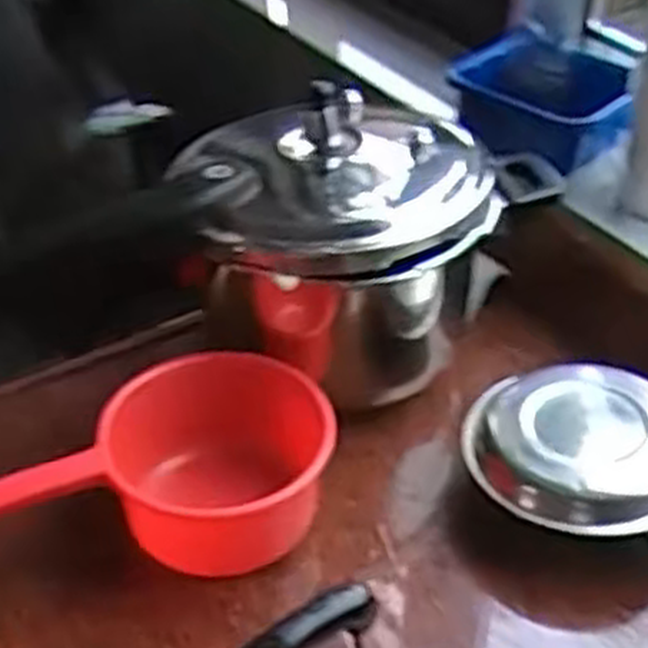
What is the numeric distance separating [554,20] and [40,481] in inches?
22.58

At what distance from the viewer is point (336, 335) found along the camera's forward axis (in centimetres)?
78.6

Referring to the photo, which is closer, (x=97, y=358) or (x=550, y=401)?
(x=550, y=401)

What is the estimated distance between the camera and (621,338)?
98.5cm

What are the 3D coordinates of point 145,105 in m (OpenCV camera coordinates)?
(-0.186, -0.227, 1.065)

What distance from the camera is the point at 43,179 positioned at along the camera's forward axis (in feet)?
4.532

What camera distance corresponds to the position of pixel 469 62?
36.25 inches

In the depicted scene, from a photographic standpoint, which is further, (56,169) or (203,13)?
(56,169)

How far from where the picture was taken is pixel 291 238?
0.641 meters

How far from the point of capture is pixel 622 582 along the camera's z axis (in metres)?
0.666

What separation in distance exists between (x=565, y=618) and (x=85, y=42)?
897 millimetres

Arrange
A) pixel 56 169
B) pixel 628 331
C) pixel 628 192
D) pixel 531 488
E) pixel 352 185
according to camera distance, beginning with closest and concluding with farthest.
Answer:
1. pixel 531 488
2. pixel 352 185
3. pixel 628 192
4. pixel 628 331
5. pixel 56 169

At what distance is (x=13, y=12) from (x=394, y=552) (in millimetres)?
948

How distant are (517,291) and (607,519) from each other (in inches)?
11.65

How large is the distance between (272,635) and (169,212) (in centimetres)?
32.1

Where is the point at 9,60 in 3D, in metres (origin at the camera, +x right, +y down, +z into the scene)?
(-0.362, -0.302, 1.185)

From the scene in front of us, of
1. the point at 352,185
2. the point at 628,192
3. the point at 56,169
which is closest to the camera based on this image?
the point at 352,185

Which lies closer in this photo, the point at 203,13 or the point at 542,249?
the point at 542,249

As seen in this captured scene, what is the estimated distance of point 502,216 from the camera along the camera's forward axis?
0.715 m

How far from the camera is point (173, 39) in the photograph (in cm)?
109.6

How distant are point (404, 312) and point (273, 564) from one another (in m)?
0.216

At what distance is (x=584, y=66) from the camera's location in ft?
2.866

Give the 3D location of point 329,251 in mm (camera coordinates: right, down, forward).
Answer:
(4, -45, 624)
